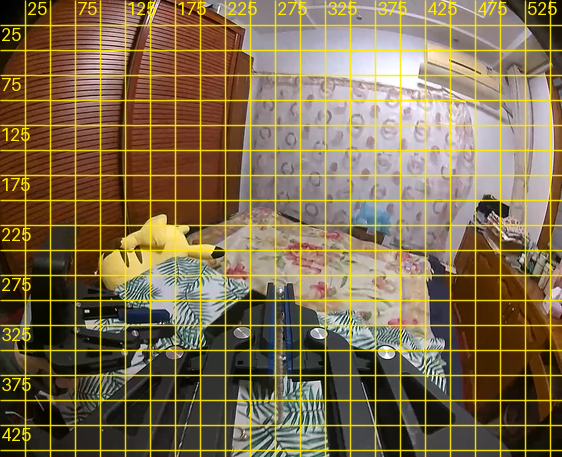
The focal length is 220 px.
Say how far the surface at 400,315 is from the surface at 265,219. The real-world distance between the surface at 400,315 and the surface at 265,219 is approximately 106 centimeters.
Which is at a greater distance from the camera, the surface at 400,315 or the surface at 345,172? Between the surface at 400,315 and the surface at 345,172, the one lying at greater depth is the surface at 345,172.
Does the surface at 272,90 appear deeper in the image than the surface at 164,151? yes
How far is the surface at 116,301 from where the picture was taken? In this image, the depth of the surface at 116,301 is roughly 18 centimeters.
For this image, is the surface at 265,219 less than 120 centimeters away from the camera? no
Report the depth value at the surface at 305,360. In this image, the depth of the surface at 305,360 is roughly 7 centimeters.
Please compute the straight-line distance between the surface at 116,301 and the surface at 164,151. The surface at 116,301 and the surface at 164,151 sit about 99 centimeters from each other.
